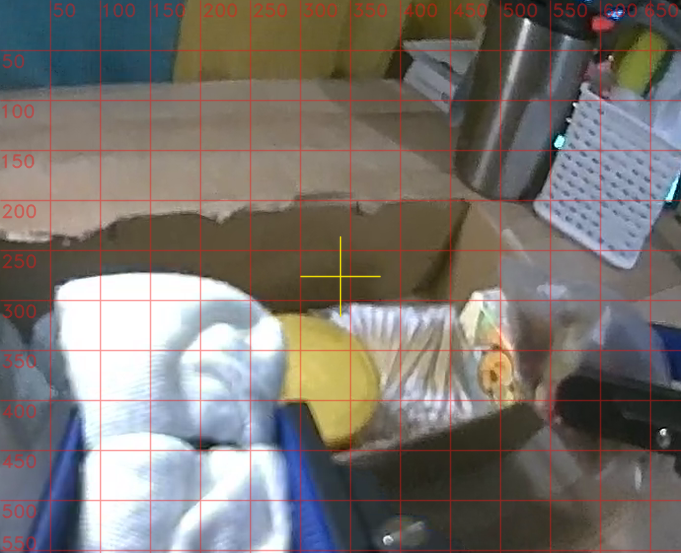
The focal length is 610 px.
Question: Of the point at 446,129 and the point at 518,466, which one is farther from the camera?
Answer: The point at 446,129.

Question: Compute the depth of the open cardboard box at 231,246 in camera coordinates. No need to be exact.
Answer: Approx. 27 centimeters.

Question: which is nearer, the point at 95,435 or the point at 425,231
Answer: The point at 95,435.

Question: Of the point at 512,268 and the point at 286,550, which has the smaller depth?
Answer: The point at 286,550.

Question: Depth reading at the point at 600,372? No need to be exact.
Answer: Approx. 17 centimeters.

